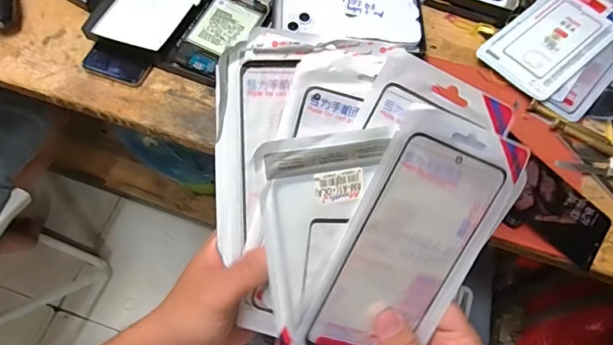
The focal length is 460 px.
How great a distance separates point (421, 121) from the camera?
0.266 metres

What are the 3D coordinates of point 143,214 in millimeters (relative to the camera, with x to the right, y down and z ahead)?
(-428, 112, 1182)

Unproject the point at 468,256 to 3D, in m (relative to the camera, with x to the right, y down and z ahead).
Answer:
(0.107, 0.056, 0.303)

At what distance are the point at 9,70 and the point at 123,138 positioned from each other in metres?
0.276

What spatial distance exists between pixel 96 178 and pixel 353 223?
0.933 metres

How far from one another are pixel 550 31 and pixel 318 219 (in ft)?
1.386

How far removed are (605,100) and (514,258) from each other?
540 mm

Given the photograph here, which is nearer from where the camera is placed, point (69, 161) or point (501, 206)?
point (501, 206)

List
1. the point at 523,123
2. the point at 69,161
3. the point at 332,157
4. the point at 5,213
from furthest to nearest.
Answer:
the point at 69,161, the point at 5,213, the point at 523,123, the point at 332,157

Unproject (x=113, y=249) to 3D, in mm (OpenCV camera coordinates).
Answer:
(-491, 197, 1141)

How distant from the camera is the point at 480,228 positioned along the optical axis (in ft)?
0.973

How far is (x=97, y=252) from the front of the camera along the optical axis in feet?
3.725

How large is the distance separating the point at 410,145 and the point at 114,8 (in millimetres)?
423

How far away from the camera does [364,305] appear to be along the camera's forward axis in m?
0.303

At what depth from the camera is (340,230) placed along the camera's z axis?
11.14 inches

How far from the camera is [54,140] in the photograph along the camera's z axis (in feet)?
2.863

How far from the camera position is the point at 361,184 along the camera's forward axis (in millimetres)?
275

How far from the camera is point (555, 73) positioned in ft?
1.683

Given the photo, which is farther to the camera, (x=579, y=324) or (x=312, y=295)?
(x=579, y=324)

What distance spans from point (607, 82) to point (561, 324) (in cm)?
56.4

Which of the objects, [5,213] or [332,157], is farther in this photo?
[5,213]

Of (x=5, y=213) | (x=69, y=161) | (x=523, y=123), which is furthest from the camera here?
(x=69, y=161)

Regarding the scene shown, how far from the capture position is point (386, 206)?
0.924ft
